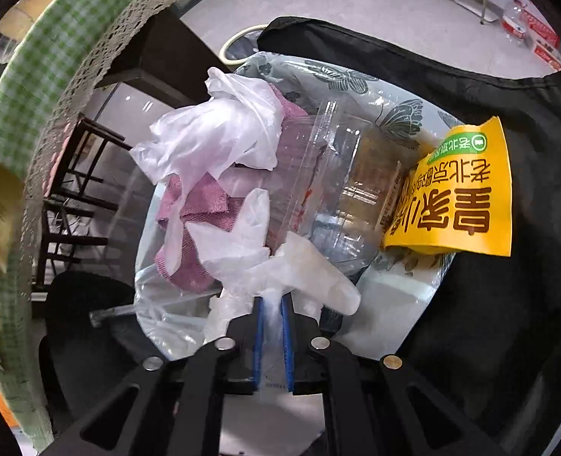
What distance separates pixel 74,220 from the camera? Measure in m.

1.267 m

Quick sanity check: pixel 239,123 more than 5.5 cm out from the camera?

Yes

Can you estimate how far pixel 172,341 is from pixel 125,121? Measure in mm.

1752 mm

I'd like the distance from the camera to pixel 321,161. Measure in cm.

11.9 cm

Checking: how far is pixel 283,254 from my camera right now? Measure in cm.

12.0 cm

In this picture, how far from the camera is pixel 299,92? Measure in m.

0.168 m

